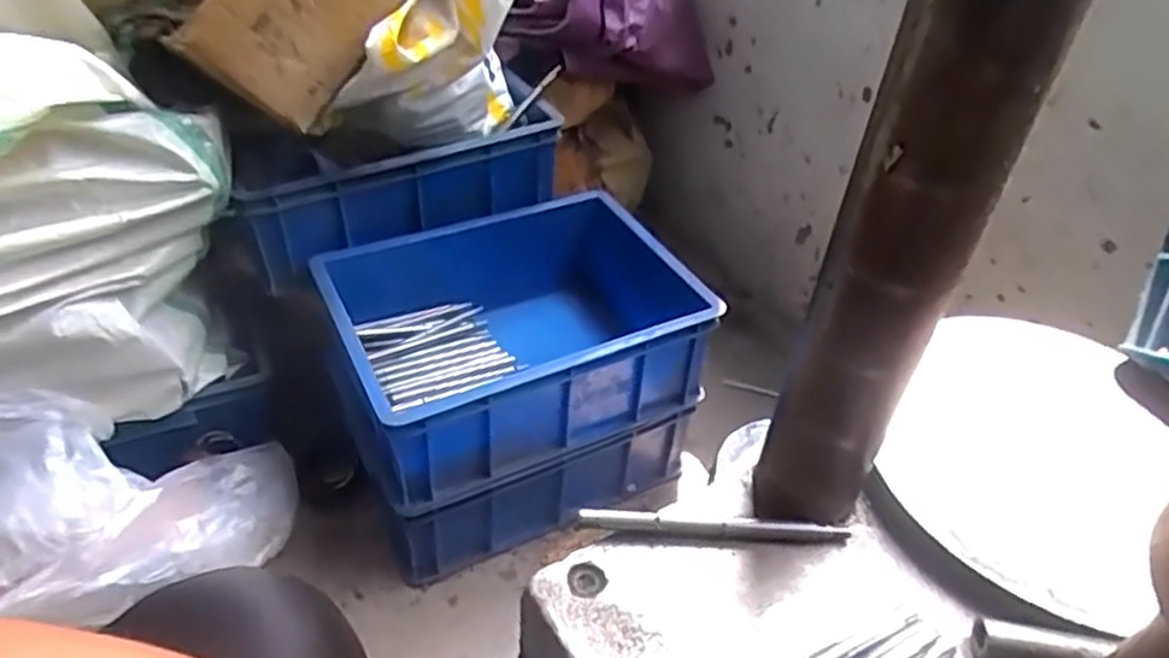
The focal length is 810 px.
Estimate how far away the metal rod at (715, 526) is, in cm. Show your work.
Edge pixels: (576, 518), (850, 535)
Actual span: about 16.5 cm
Apparent span = sqrt((850 - 576)^2 + (535 - 518)^2) = 275 px
Distance = focal length * actual span / apparent span = 810 * 16.5 / 275 = 48.6 cm
